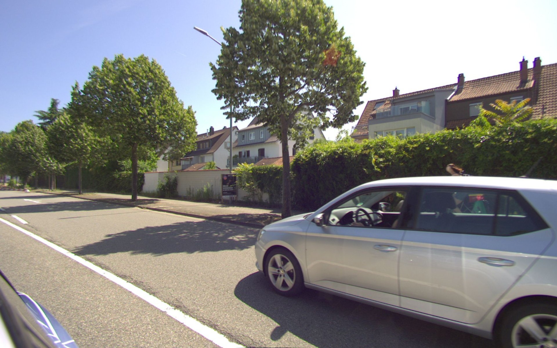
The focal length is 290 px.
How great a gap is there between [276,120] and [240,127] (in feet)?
4.31

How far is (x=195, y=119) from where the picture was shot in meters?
18.3

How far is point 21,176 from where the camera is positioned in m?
50.3

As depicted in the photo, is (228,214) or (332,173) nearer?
(332,173)

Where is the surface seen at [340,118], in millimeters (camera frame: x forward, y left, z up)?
(9543, -2181, 1742)

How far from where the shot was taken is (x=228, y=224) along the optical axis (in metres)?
10.2

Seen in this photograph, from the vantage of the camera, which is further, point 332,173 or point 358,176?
point 332,173

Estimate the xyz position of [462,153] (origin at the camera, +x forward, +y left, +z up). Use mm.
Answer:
(8038, -5233, 519)

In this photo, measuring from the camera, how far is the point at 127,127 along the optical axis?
17261 millimetres

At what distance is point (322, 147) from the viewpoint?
568 inches

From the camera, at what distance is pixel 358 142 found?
104 feet

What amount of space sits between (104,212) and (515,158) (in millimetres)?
17271

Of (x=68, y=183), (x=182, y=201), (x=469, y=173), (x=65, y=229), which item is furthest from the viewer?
(x=68, y=183)

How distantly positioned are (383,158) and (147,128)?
11819 millimetres

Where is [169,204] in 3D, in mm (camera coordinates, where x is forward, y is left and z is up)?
(20182, 7312, -2147)

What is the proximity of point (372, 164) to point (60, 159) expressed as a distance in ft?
85.4

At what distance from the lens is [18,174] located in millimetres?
49699

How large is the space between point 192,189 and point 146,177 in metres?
13.5

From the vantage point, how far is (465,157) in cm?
805

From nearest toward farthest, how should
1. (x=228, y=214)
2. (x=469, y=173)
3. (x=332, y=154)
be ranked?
(x=469, y=173) → (x=332, y=154) → (x=228, y=214)

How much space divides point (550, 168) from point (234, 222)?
899 cm

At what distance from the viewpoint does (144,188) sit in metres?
25.2

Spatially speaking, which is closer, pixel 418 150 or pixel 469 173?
pixel 469 173
